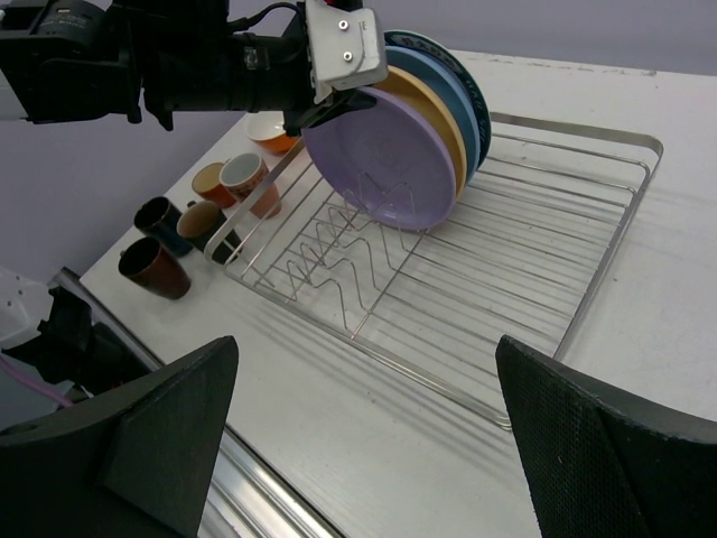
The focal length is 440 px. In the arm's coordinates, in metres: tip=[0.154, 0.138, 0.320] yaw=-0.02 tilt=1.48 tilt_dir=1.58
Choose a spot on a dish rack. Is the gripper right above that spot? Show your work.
Dish rack: pixel (527, 258)
Spot straight below the gripper: (477, 481)
Offset right in the image: about 0.087 m
Offset up in the image: about 0.229 m
Image right, in the arm's axes = (cos(yaw), sin(yaw)) = (cos(-0.02), sin(-0.02)) = (1.000, -0.020)
Image up, in the arm's axes = (-sin(yaw), cos(yaw)) = (0.020, 1.000)
Move = offset right * image right + offset up * image up = 0.087 * (1.000, -0.020) + 0.229 * (0.020, 1.000) = (0.092, 0.227) m
Goal = tip + move = (0.154, 0.138) + (0.092, 0.227) = (0.246, 0.365) m
Length of the move = sqrt(0.092^2 + 0.227^2) = 0.245 m
Lined up (within 0.02 m)? 0.245 >= 0.02, so no
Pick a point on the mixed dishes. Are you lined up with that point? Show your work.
Mixed dishes: pixel (387, 157)
Spot straight below the gripper: (477, 481)
Offset right in the image: about -0.044 m
Offset up in the image: about 0.327 m
Image right, in the arm's axes = (cos(yaw), sin(yaw)) = (cos(-0.02), sin(-0.02)) = (1.000, -0.020)
Image up, in the arm's axes = (-sin(yaw), cos(yaw)) = (0.020, 1.000)
Move = offset right * image right + offset up * image up = -0.044 * (1.000, -0.020) + 0.327 * (0.020, 1.000) = (-0.037, 0.328) m
Goal = tip + move = (0.154, 0.138) + (-0.037, 0.328) = (0.117, 0.466) m
Length of the move = sqrt((-0.037)^2 + 0.328^2) = 0.330 m
Lined up (within 0.02 m)? 0.330 >= 0.02, so no
